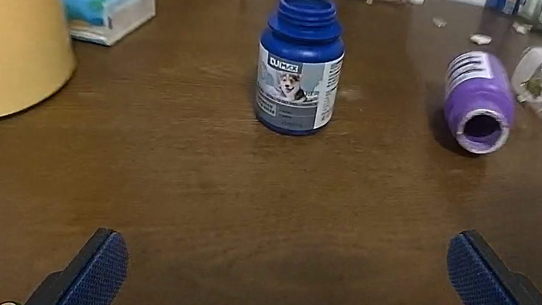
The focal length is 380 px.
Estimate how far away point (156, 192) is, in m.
0.24
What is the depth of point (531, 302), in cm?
6.6
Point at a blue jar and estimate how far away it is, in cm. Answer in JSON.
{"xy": [300, 50], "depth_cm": 25.7}
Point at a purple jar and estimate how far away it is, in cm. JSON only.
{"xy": [478, 109], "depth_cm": 26.6}
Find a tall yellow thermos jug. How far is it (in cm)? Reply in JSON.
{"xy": [13, 47], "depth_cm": 25.1}
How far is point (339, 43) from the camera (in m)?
0.27
